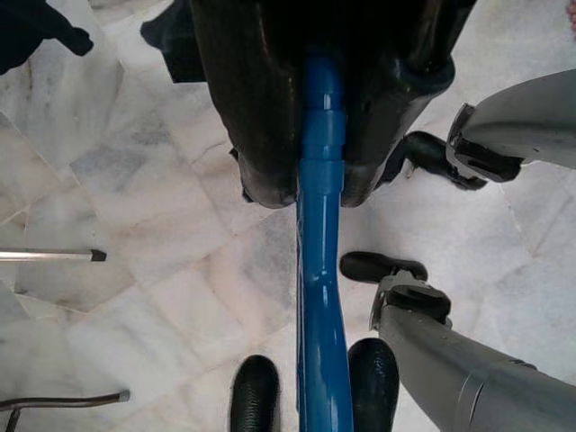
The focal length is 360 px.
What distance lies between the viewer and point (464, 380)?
0.267 metres

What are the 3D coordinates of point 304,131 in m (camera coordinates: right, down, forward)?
(0.004, -0.017, 0.067)

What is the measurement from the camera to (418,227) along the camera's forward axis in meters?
0.772

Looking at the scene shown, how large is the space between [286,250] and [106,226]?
0.442 m

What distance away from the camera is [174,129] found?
82.7 cm

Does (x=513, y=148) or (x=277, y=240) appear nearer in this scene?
(x=513, y=148)

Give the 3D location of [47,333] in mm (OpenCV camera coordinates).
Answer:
(-614, 287, 917)

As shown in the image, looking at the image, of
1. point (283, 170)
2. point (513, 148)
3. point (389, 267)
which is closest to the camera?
point (283, 170)

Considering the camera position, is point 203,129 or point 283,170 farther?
point 203,129

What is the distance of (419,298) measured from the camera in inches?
16.51

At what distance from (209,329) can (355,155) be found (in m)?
0.861

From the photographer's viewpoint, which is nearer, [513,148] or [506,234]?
[513,148]

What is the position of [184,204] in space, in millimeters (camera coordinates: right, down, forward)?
(-236, -41, 841)

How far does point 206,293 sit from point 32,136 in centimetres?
57.0

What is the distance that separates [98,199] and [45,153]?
0.174 m

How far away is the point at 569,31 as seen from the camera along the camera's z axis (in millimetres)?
729

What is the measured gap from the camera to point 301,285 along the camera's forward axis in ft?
0.265

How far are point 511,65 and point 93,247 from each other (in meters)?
1.034

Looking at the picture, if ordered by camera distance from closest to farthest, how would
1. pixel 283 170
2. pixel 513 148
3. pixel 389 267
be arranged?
pixel 283 170 < pixel 513 148 < pixel 389 267

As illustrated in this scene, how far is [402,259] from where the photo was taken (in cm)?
78.2

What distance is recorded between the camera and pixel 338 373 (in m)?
0.073

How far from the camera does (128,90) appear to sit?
828mm

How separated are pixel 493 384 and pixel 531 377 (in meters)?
0.024
